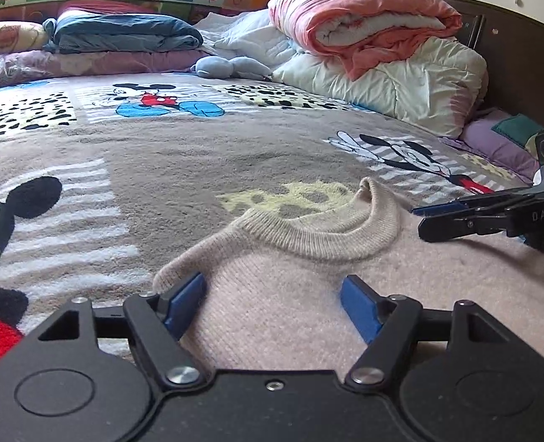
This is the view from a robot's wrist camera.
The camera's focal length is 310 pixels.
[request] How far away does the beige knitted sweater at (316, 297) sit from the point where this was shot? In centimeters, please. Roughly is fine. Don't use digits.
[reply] fourteen centimetres
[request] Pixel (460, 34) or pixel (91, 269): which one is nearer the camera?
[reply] pixel (91, 269)
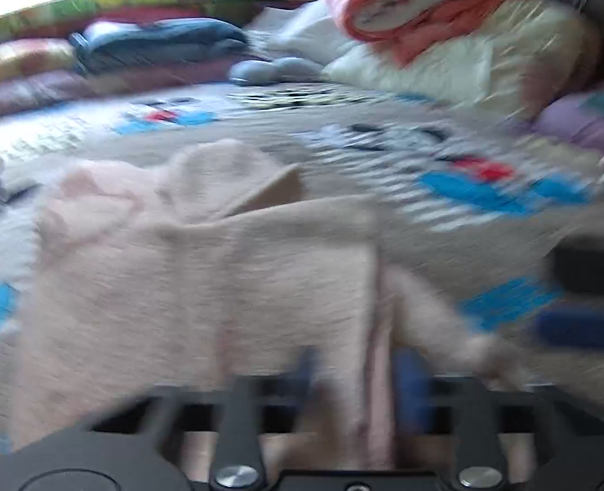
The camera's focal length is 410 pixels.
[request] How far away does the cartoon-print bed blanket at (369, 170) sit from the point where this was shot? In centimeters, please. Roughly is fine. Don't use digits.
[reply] forty-four centimetres
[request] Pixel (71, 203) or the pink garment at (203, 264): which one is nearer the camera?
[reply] the pink garment at (203, 264)
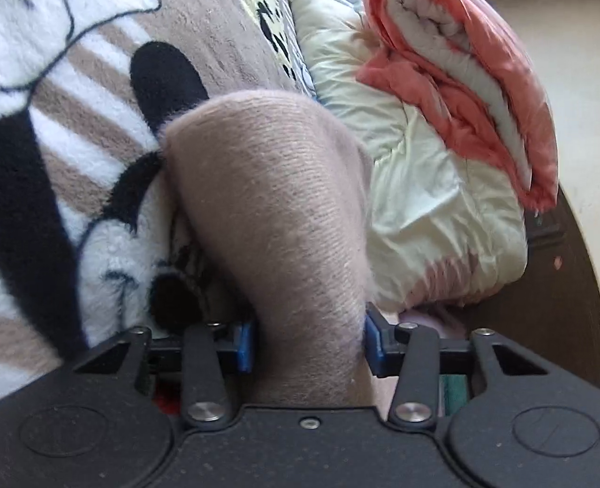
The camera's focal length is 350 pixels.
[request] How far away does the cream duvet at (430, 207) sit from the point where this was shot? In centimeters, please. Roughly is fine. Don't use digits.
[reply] forty-two centimetres
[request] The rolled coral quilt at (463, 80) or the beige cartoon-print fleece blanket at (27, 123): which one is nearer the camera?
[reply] the beige cartoon-print fleece blanket
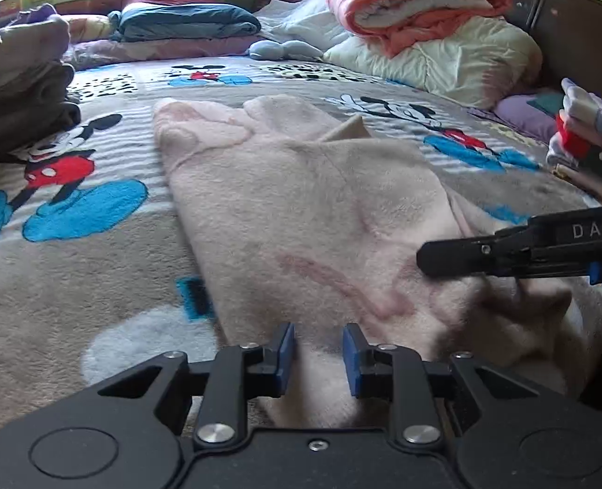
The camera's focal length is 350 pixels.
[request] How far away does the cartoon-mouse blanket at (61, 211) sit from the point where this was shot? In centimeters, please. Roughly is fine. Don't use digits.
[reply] twenty-three centimetres
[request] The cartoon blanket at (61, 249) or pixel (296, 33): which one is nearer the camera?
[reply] the cartoon blanket at (61, 249)
